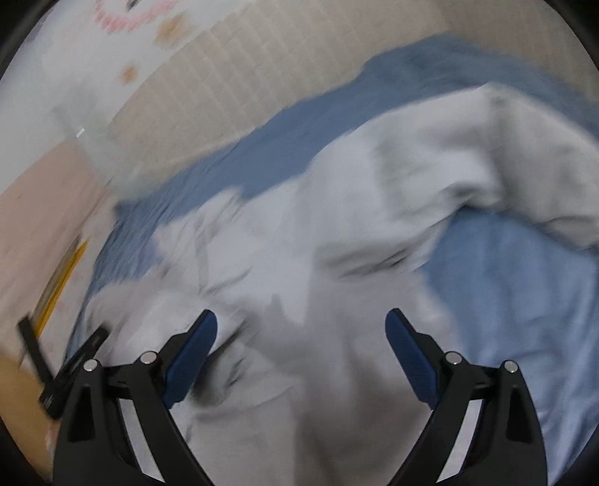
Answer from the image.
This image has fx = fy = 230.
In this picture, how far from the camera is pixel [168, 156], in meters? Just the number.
1.063

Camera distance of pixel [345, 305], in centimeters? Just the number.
18.1

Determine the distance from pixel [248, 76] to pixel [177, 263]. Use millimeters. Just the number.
940

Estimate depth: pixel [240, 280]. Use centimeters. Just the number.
25.6

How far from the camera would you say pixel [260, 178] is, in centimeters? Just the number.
54.0

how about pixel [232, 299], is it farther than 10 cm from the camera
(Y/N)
Y

